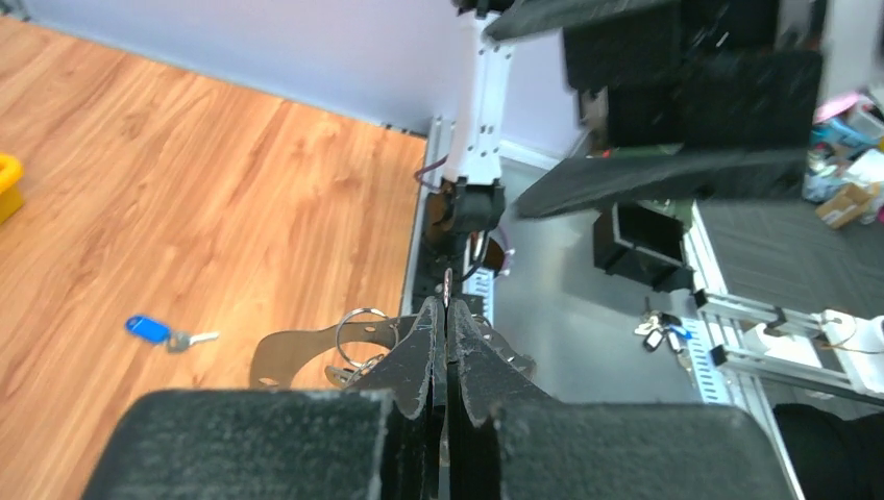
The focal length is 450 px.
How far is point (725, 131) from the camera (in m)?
0.189
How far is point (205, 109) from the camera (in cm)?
70.9
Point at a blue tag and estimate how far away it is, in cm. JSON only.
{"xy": [142, 327], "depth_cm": 48.9}
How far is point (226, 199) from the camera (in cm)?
62.3
